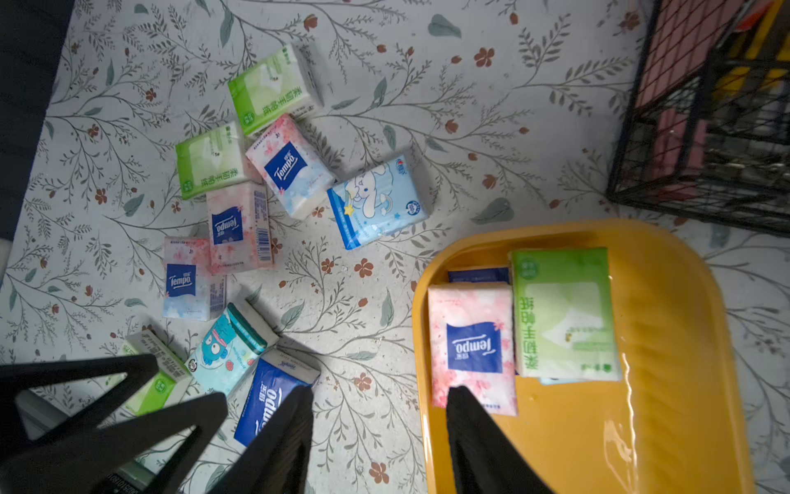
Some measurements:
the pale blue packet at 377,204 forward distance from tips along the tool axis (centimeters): 15.8
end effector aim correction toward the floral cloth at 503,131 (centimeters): right: 10.3, up: 6.1
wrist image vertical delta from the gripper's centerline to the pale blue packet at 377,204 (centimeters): up: 1.0
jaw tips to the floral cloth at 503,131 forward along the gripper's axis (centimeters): 19.5
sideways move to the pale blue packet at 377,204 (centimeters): left: 0.7
